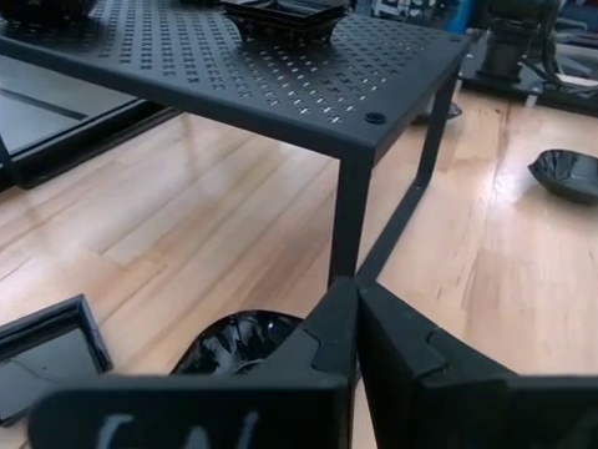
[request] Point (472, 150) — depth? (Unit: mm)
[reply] 457
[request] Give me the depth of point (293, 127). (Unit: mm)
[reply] 179
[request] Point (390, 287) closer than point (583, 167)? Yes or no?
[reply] Yes.
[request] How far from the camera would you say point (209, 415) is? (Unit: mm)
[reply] 35
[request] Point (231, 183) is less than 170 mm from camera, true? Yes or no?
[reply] No.
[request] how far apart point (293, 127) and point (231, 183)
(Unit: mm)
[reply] 218
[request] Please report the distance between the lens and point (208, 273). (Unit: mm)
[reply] 295
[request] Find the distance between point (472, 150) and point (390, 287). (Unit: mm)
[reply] 252
